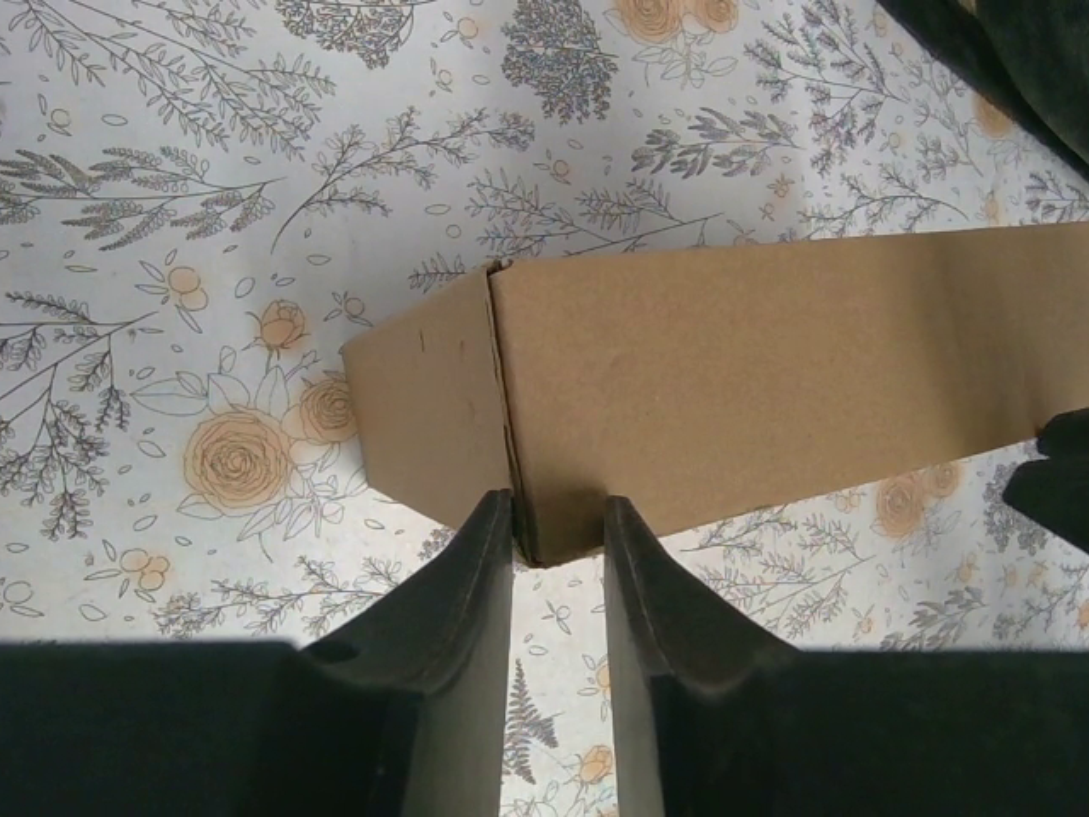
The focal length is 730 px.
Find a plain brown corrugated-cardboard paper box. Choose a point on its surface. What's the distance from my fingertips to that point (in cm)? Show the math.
Where the fingertips would meet: at (562, 508), depth ≈ 14.9 cm
Plain brown corrugated-cardboard paper box: at (706, 382), depth ≈ 15.8 cm
Ahead = object depth − fingertip depth = 15.8 − 14.9 = 0.9 cm
Right of the fingertips ≈ 3.1 cm
Down from the fingertips ≈ -2.6 cm
Distance = √(ahead² + right² + down²) = √(0.9² + 3.1² + (-2.6)²) = 4.1 cm
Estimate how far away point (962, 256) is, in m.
0.192
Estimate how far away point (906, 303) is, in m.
0.183
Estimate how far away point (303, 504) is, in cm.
29.7
